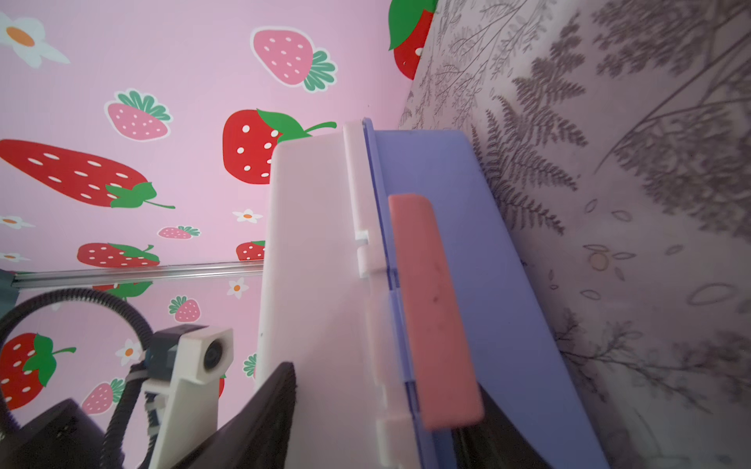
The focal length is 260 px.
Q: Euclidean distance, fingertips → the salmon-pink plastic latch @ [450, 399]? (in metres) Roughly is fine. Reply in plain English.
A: Distance from the claw tips to the salmon-pink plastic latch @ [450, 399] is estimated at 0.04 m.
